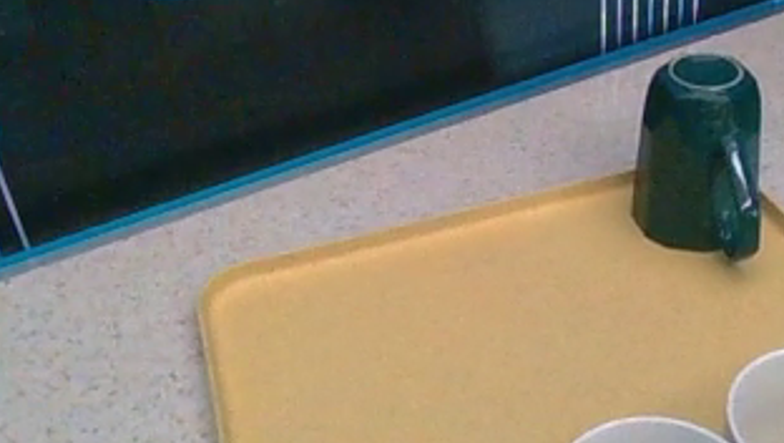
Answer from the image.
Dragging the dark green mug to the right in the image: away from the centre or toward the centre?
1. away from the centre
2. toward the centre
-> 1
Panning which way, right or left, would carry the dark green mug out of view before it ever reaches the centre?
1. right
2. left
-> 2
